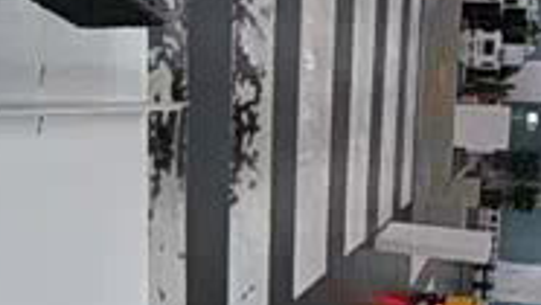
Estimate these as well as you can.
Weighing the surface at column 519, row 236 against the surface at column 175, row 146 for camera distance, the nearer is the surface at column 175, row 146.
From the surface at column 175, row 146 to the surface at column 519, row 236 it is 12.26 m.
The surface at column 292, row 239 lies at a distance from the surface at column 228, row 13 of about 1.26 m.
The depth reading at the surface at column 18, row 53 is 0.50 m.
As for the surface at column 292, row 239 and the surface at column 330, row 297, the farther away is the surface at column 330, row 297.
